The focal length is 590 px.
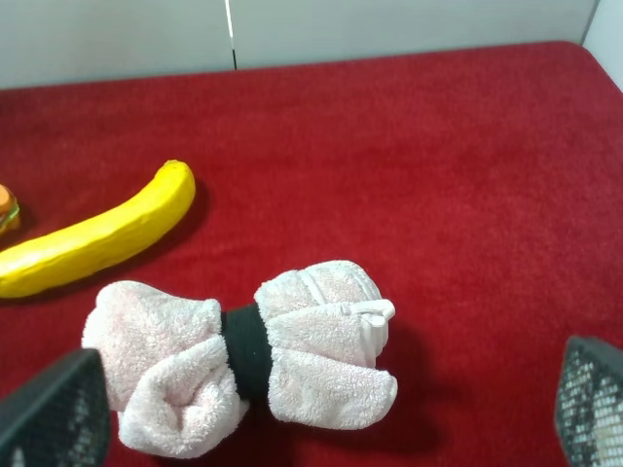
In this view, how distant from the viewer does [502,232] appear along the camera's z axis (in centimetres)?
49.6

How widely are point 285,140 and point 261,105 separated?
61 mm

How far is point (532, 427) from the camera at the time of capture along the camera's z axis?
38.6 centimetres

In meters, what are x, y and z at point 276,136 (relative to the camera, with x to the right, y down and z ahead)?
(-0.036, -0.095, 0.574)

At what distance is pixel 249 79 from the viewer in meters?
0.635

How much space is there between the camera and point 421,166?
548mm

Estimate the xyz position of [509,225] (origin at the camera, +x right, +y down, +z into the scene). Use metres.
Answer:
(0.164, -0.008, 0.501)

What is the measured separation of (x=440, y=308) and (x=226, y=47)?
14.76 inches

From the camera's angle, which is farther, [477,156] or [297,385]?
[477,156]

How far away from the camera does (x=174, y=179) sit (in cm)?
48.4

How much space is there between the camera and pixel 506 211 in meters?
0.511

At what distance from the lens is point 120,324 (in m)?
0.341

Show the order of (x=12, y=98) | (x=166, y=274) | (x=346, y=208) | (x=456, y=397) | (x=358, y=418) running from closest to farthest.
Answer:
(x=358, y=418)
(x=456, y=397)
(x=166, y=274)
(x=346, y=208)
(x=12, y=98)

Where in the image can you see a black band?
[245, 350]

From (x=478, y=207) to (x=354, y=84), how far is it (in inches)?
8.07

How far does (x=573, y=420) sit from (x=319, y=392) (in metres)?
0.226

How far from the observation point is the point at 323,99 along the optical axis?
61.3cm

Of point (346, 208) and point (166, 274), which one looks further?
point (346, 208)
